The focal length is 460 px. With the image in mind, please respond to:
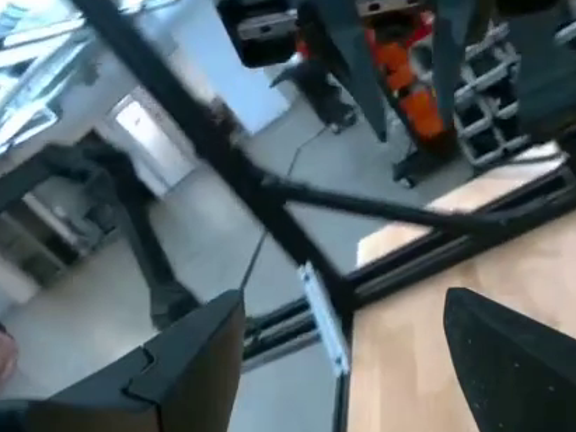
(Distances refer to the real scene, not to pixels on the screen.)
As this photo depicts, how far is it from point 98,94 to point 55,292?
2396mm

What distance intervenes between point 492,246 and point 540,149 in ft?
0.594

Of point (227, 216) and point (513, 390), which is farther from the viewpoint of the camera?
point (227, 216)

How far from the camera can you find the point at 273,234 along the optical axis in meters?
0.604

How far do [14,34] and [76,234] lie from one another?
91.27 inches

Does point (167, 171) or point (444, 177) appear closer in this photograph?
point (444, 177)

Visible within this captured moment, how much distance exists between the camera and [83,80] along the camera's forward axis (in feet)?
16.409

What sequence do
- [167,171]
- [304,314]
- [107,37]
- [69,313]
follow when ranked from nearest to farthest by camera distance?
[107,37] → [304,314] → [69,313] → [167,171]

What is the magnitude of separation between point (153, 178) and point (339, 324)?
5303 millimetres

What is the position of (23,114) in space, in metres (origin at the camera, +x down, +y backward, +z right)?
(-1.083, -4.883, -2.826)

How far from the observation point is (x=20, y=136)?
4.912m

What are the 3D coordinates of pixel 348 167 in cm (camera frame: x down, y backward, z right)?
(-38.9, -366.0, 49.0)

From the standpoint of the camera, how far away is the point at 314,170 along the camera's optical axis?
419.7 cm

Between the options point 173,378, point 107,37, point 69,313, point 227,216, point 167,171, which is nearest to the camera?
point 173,378

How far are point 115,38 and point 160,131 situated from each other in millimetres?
5205

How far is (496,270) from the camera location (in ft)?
1.750

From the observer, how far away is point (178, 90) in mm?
537

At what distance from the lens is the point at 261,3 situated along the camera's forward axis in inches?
9.69

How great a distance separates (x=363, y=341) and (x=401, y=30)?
1.415 feet

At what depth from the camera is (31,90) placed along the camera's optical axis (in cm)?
488.4

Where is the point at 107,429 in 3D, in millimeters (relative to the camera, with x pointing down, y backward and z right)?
(22, -46, -19)

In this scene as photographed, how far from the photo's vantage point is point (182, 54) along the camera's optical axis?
524.5 centimetres

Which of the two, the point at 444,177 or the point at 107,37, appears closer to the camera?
the point at 107,37
